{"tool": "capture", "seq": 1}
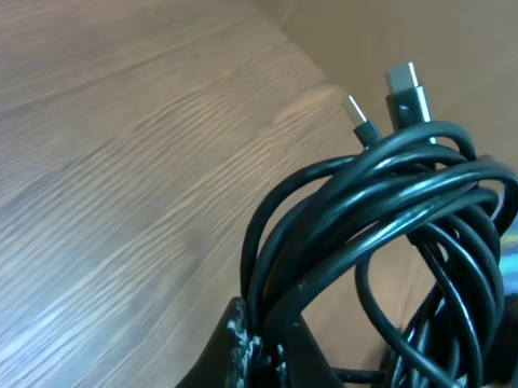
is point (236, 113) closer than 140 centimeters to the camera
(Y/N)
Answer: Y
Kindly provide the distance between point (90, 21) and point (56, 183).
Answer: ~29.1 centimeters
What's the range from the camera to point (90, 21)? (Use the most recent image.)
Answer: Close to 54.6 centimeters.
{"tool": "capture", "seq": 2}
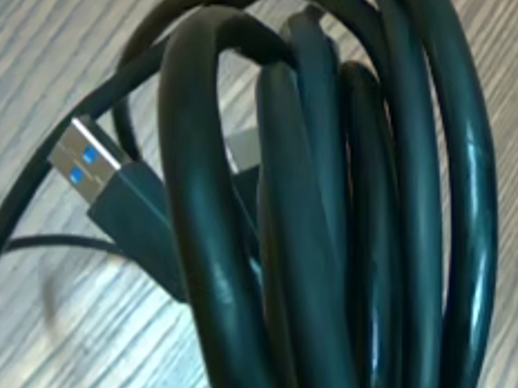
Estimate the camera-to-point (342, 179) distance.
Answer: Point (342, 179) sits about 7.9 centimeters away.
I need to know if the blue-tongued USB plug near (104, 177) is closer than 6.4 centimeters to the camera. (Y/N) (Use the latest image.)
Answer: N
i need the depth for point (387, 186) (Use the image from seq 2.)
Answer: Its depth is about 7.9 centimeters.
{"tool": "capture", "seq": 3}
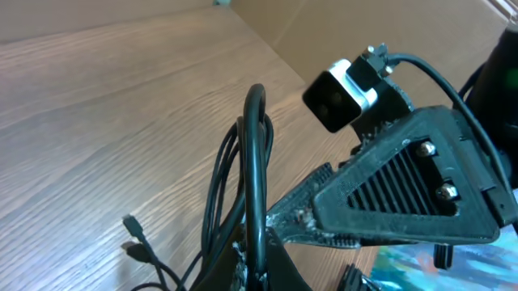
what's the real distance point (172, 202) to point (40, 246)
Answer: Best guess: 17.7 centimeters.
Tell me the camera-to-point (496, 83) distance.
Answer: The camera is 16.1 centimeters from point (496, 83).
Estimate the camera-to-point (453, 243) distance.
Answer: About 11.8 centimeters from the camera.
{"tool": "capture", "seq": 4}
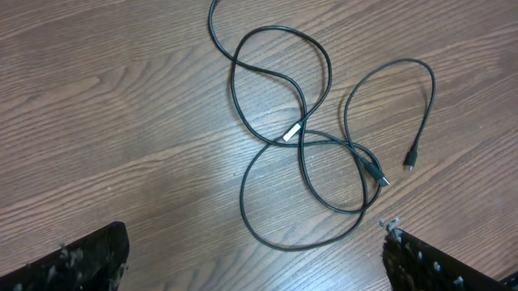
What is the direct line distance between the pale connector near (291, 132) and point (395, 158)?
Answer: Around 16.5 centimeters.
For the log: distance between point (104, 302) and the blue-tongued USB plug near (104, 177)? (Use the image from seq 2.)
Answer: Somewhere around 21.2 centimeters.
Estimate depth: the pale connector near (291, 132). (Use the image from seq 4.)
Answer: Approximately 36.4 centimeters.
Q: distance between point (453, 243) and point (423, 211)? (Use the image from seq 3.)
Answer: Looks like 2.0 centimeters.
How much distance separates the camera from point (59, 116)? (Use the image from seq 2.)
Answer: Estimated at 36.0 centimeters.
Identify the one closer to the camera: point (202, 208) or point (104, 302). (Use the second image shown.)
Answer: Looks like point (202, 208).
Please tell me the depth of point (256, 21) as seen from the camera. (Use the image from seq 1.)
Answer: I'd estimate 75.4 centimeters.
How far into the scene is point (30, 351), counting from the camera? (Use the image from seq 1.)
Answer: The camera is 32.9 centimeters from point (30, 351).
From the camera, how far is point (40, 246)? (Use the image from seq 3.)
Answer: The camera is 33.7 centimeters from point (40, 246).
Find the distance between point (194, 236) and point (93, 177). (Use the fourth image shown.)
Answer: Roughly 15.0 centimeters.
